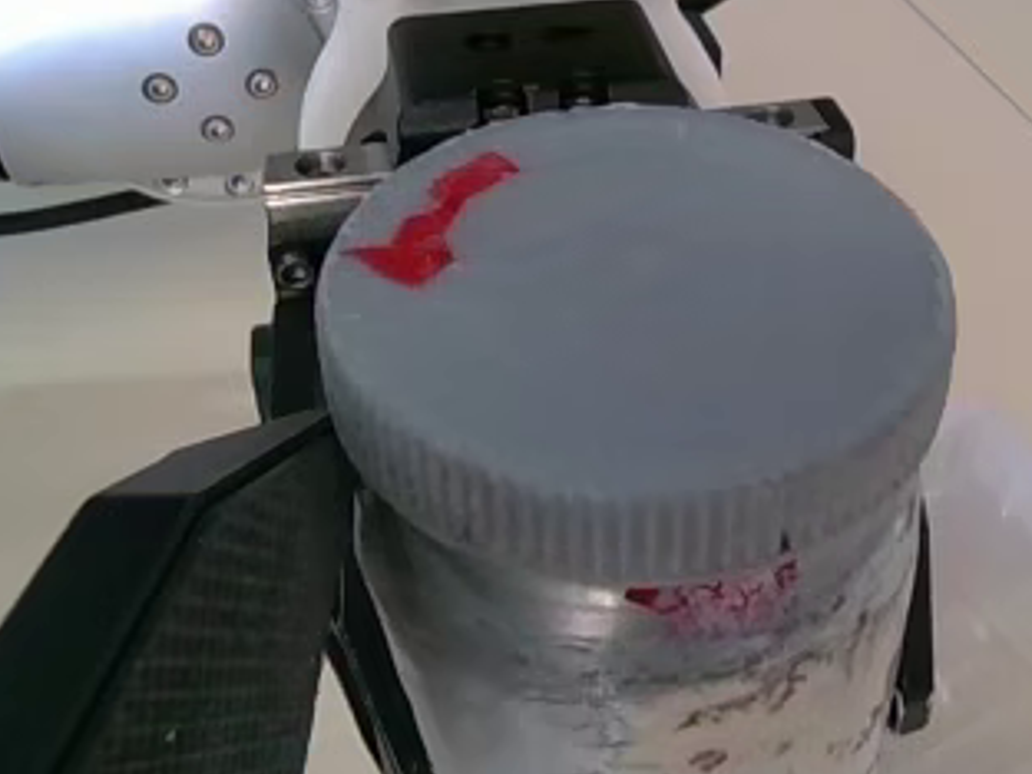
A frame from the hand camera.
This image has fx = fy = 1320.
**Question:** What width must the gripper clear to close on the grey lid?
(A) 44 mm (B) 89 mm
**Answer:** A

